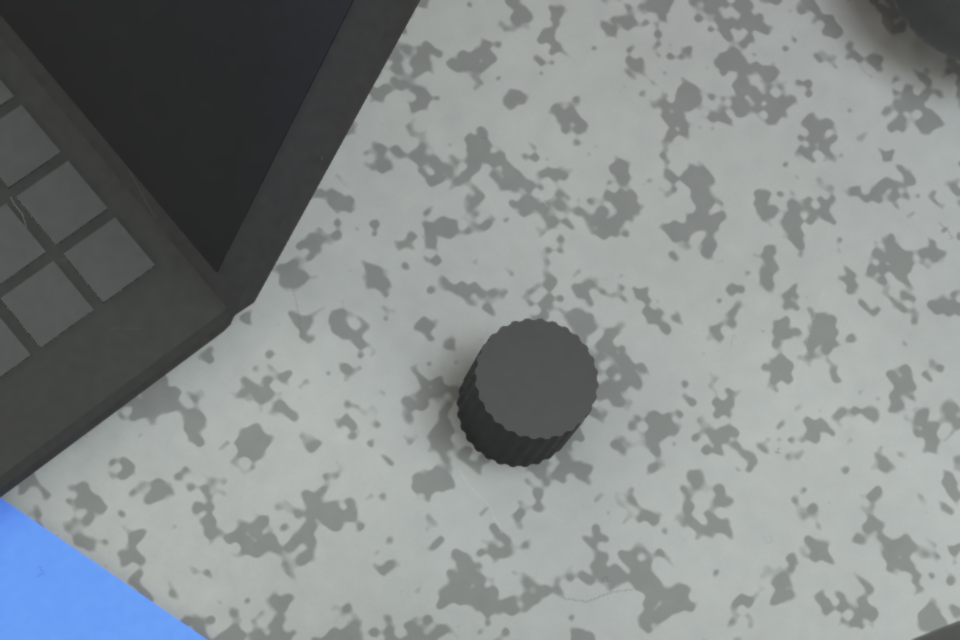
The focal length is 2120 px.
(1) The spot at 162,197 is how far from the camera?
[A] 28.9 centimeters
[B] 8.8 centimeters
[C] 52.2 centimeters
[D] 15.9 centimeters
Solution: C
(2) The spot at 548,635 is how far from the camera?
[A] 53.1 centimeters
[B] 104.4 centimeters
[C] 27.0 centimeters
[D] 205.4 centimeters
Solution: A
(3) The cap at 527,392 is how far from the camera?
[A] 52.0 centimeters
[B] 31.9 centimeters
Solution: A
(4) The spot at 82,83 is how far from the camera?
[A] 52.1 centimeters
[B] 24.7 centimeters
Solution: A
